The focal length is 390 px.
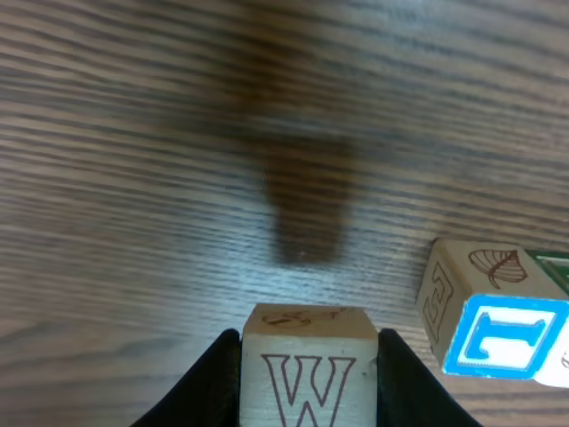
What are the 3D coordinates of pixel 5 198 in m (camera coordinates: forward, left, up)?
(0.125, 0.089, 0.005)

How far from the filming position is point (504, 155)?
0.113m

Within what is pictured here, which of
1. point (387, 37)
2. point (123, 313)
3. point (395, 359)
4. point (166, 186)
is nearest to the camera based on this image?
point (395, 359)

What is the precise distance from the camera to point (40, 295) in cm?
14.2

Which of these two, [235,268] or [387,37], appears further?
[235,268]

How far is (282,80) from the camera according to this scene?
0.106 m

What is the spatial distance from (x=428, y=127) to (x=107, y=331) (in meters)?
0.136

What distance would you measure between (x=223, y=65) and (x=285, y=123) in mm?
23

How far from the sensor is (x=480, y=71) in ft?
0.338

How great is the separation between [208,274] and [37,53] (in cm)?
8.1

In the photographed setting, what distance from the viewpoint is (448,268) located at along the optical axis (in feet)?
0.378

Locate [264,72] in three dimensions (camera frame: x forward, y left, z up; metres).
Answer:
(0.106, 0.005, 0.038)

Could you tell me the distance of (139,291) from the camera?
14.0 centimetres

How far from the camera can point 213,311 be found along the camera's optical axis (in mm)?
143

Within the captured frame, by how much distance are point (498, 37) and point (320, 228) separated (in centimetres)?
7.4

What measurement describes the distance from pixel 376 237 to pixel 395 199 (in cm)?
1.5

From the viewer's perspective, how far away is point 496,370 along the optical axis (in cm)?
11.1

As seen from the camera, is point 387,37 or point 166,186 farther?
point 166,186

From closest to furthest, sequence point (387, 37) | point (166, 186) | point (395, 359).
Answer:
point (395, 359) < point (387, 37) < point (166, 186)

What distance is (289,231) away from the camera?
127 mm

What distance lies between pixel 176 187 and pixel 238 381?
63mm

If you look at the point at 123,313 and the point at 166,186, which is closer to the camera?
the point at 166,186

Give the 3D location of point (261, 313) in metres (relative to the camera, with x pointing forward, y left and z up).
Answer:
(0.095, 0.006, -0.025)
